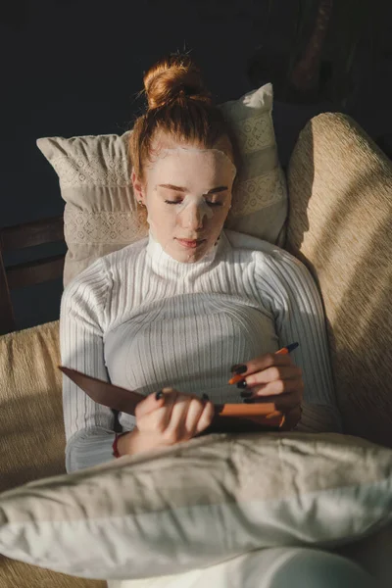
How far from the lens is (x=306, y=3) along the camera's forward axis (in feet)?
6.05

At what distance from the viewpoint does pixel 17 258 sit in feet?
6.87

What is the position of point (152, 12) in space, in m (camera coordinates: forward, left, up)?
(2.10, 0.15, 0.97)

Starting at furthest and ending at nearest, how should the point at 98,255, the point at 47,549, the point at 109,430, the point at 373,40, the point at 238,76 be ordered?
1. the point at 238,76
2. the point at 373,40
3. the point at 98,255
4. the point at 109,430
5. the point at 47,549

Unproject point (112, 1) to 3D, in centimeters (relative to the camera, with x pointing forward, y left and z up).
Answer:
(204, 28, 98)

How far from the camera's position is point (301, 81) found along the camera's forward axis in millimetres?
2148

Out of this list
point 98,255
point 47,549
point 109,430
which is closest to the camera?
point 47,549

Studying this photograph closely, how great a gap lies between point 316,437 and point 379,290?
1.57ft

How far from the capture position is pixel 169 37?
215 centimetres

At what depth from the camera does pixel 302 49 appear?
81.0 inches

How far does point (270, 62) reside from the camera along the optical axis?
227 cm

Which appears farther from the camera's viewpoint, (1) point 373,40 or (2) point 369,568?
(1) point 373,40

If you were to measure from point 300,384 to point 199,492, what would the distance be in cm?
33

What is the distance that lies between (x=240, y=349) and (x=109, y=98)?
1.34 meters

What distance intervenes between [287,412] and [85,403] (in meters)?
0.37

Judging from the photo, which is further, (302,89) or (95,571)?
(302,89)

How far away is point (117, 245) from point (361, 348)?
0.58m

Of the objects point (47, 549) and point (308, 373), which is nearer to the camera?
point (47, 549)

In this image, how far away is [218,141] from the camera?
117cm

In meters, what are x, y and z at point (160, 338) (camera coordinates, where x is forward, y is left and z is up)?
(1.12, 0.07, -0.08)

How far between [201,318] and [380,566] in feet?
1.85

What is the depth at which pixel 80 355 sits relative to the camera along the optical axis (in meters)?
1.17

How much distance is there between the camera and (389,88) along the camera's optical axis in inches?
96.9
